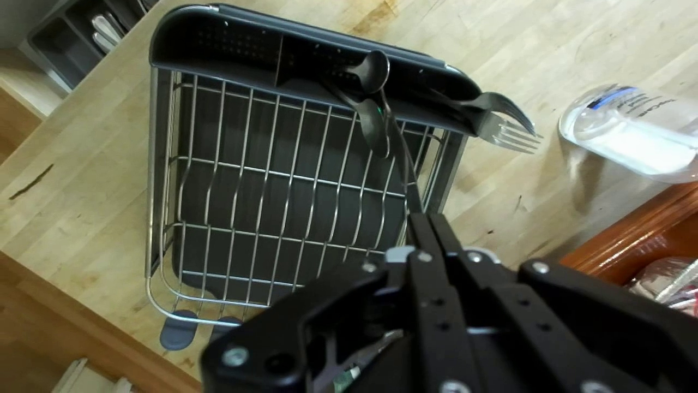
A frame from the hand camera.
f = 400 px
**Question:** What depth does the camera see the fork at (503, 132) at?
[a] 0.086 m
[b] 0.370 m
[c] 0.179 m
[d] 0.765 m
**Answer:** [b]

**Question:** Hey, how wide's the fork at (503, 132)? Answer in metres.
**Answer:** 0.024 m.

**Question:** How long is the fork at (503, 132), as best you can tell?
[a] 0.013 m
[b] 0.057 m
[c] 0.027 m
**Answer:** [b]

